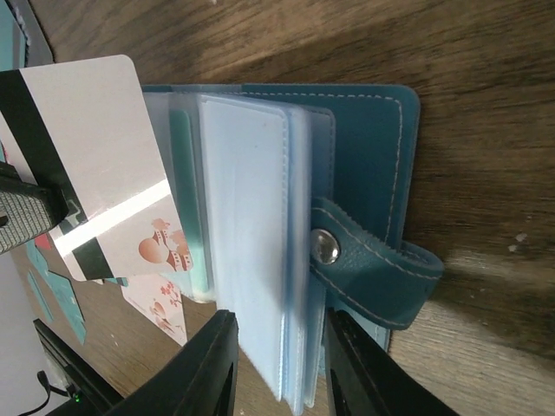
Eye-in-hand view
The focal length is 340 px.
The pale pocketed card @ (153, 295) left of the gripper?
Yes.
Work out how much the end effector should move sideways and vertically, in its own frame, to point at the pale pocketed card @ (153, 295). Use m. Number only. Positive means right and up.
(-0.086, -0.078)
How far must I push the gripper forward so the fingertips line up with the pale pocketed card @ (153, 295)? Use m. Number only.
0.108
